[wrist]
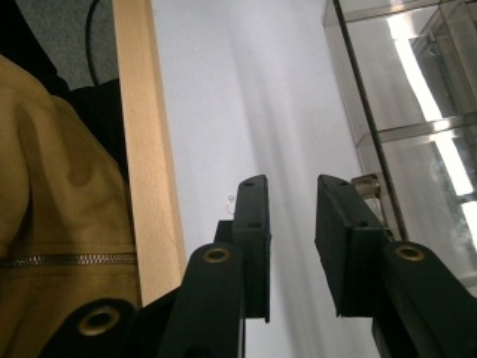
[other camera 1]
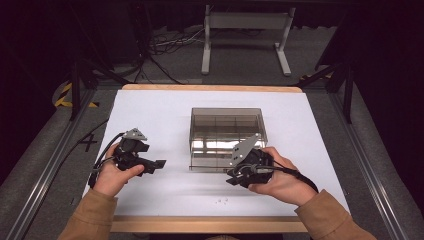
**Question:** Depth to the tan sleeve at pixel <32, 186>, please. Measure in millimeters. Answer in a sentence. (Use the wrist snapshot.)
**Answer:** From the look of it, the tan sleeve at pixel <32, 186> is 235 millimetres from the camera.

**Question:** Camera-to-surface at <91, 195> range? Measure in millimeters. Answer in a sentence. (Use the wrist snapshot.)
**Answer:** The image puts the surface at <91, 195> at a depth of 246 millimetres.

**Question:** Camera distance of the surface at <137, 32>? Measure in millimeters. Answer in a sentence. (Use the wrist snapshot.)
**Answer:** The distance from the camera to the surface at <137, 32> is 277 millimetres.

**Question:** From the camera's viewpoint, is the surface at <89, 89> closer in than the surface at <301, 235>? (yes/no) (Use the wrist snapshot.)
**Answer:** no

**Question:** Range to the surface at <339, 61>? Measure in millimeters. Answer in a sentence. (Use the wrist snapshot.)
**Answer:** Measured from the camera, the surface at <339, 61> is 244 millimetres away.

